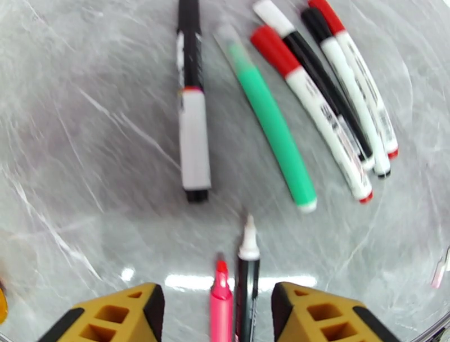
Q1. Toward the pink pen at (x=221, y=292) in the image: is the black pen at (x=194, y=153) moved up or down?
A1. down

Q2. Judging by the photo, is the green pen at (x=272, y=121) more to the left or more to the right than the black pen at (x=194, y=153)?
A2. right

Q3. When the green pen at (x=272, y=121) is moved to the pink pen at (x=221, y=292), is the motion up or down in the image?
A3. down

